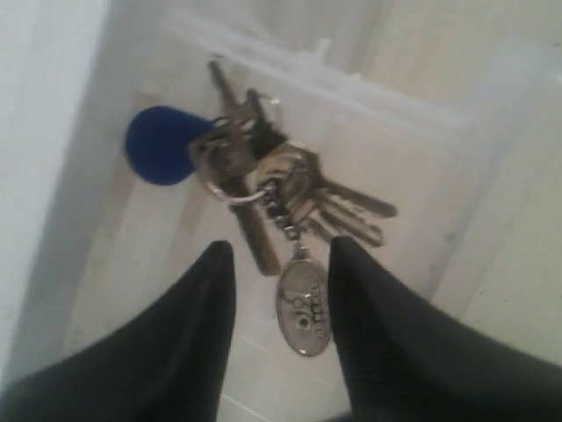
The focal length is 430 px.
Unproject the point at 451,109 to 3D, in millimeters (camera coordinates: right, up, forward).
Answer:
(115, 54, 289)

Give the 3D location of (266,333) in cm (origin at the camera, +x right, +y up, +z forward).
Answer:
(-1.0, -10.8, 33.0)

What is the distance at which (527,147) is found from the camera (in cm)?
27.4

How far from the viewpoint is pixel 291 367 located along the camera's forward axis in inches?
12.75

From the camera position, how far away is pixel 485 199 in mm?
282

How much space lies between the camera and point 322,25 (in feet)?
1.063

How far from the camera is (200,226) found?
0.351 m

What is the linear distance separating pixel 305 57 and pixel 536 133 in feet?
0.542

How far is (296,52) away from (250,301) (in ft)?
0.637

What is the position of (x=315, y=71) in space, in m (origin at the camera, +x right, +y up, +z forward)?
(0.027, 0.090, 0.325)

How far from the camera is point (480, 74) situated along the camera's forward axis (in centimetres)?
28.4

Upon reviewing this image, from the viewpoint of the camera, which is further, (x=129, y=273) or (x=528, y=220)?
(x=129, y=273)

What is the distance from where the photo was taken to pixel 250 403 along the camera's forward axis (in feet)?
1.097

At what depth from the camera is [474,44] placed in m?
0.286

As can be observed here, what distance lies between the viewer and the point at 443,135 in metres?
0.291

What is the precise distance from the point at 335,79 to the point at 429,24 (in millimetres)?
72

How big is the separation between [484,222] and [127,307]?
290 millimetres

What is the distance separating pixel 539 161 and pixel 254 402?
10.33 inches

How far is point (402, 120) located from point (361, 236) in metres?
0.086

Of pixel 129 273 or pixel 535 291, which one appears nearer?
pixel 535 291
